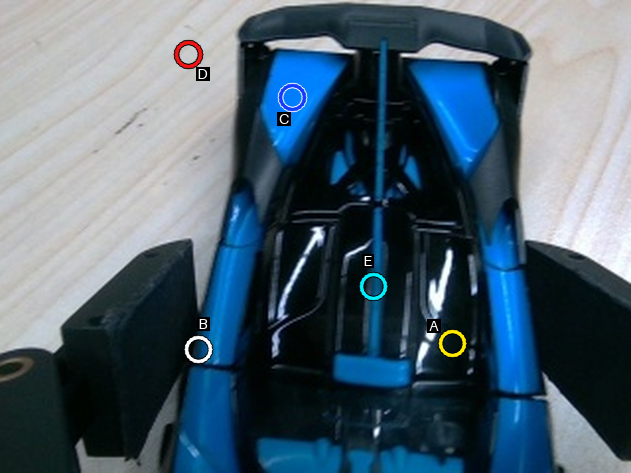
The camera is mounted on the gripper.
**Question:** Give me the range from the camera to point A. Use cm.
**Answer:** 7.2cm

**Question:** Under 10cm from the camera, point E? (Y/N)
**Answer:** Y

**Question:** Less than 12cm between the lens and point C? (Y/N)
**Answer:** Y

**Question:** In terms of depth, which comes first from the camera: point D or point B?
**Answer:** point B

